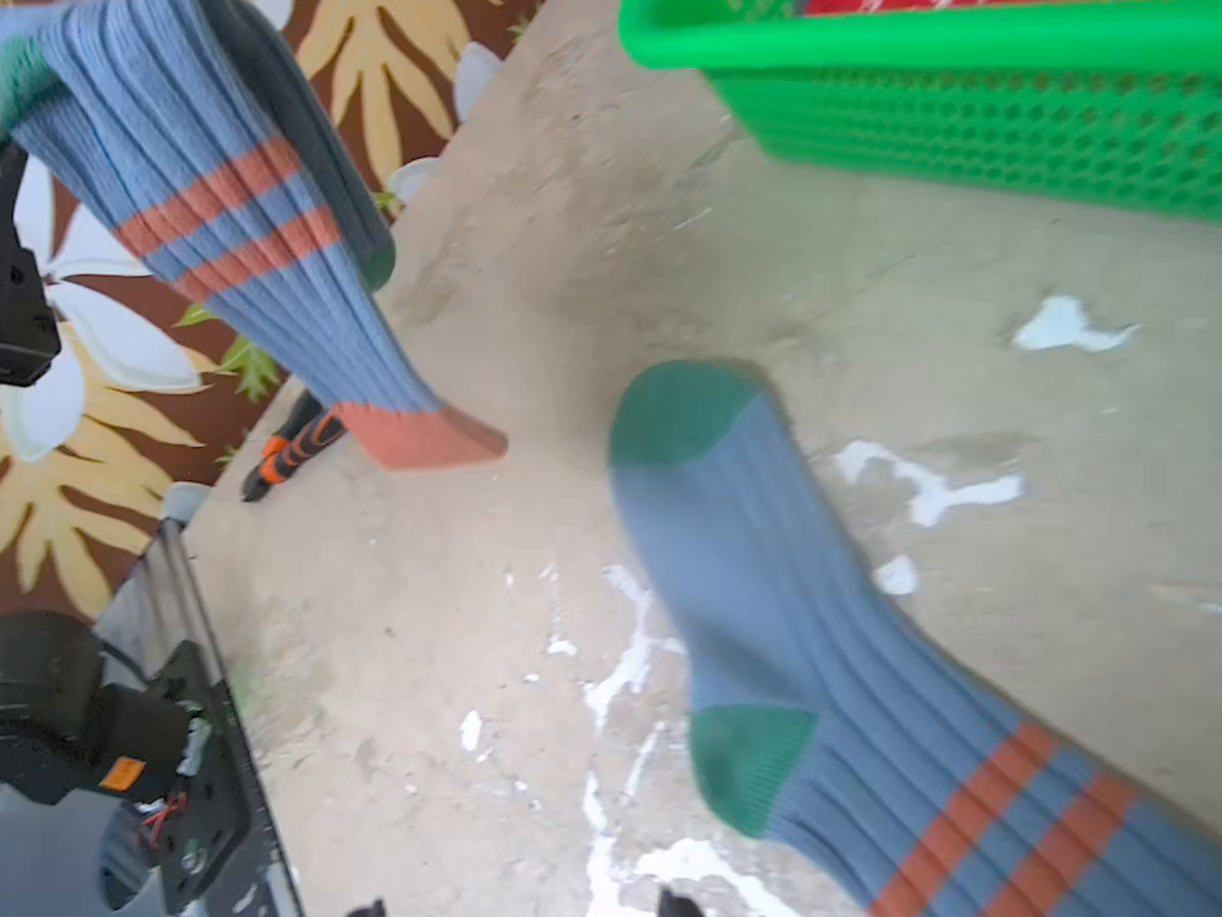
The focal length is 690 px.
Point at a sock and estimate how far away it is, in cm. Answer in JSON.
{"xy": [131, 103], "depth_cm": 18.1}
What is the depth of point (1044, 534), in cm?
21.4
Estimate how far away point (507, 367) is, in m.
0.434
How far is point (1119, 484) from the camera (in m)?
0.206
